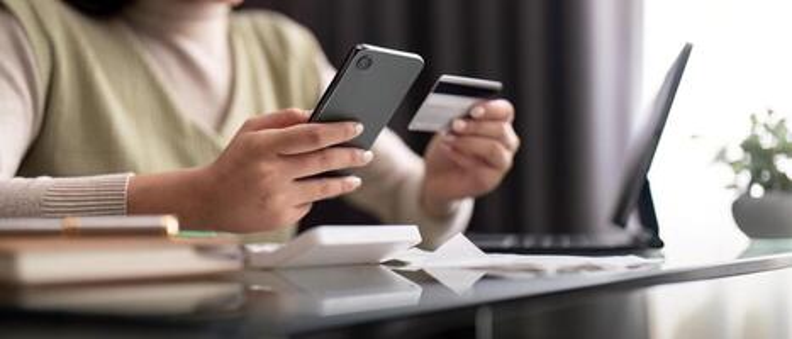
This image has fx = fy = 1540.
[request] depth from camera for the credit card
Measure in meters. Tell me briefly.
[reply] It's about 1.63 m away.
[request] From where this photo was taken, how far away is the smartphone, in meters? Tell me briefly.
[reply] About 1.30 m.
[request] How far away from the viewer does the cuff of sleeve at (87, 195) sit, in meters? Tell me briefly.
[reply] Roughly 1.43 m.
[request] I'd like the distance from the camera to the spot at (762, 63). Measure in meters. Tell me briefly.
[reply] I'd say 2.09 m.
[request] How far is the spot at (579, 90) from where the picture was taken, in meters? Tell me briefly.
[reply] The spot at (579, 90) sits about 2.28 m away.
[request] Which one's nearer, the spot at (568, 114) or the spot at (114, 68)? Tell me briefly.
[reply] It's the spot at (114, 68).
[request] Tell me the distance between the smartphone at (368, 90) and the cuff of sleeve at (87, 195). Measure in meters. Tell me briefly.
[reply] My estimate is 0.31 m.
